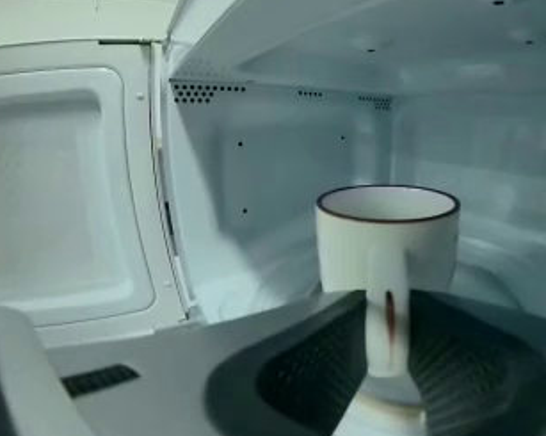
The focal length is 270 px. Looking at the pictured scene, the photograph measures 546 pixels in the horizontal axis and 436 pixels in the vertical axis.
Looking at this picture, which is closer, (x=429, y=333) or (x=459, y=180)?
(x=429, y=333)

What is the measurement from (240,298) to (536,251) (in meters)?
0.282

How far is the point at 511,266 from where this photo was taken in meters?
0.196

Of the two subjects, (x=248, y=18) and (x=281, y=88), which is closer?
(x=248, y=18)

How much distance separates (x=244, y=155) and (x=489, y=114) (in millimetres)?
249

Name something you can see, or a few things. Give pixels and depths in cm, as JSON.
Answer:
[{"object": "cup", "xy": [386, 237], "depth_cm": 11.2}]

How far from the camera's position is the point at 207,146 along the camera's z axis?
8.90 inches

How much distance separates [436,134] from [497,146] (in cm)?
7.6

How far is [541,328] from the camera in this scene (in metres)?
0.051

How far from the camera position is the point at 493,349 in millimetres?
55

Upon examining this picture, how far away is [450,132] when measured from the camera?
24.2cm

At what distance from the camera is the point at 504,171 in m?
0.198

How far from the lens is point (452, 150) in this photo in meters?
0.246

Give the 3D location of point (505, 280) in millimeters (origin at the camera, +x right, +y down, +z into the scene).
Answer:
(204, 71, 187)

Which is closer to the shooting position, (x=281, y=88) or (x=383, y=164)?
(x=281, y=88)

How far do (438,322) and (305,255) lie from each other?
0.203 metres

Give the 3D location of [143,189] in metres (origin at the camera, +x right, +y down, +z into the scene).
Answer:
(-0.103, -0.019, 0.223)

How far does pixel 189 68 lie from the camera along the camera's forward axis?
0.161 meters
